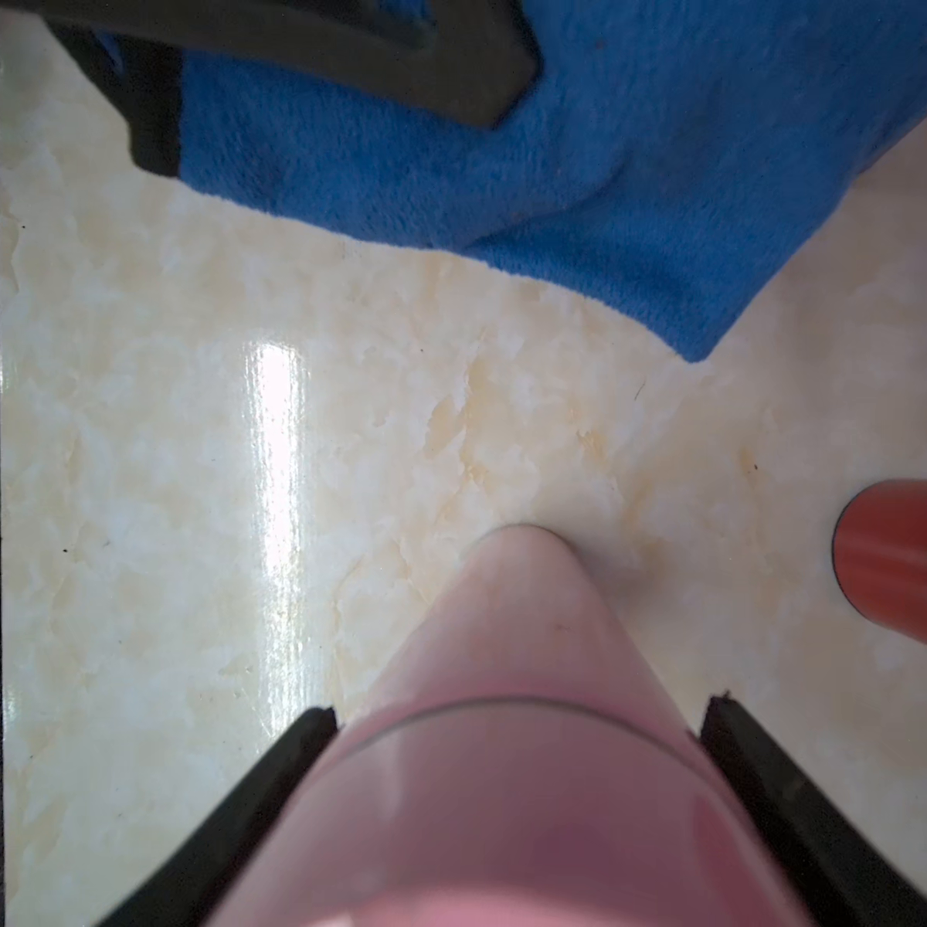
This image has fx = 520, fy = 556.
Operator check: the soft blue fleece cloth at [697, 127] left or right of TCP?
Right
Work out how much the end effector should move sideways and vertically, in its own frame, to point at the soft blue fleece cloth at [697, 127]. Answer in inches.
1.3 in to the right / 3.7 in up
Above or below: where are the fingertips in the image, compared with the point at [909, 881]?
Above
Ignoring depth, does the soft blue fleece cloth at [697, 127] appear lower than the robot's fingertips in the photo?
No
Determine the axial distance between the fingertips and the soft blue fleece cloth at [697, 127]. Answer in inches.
Roughly 2.0 in
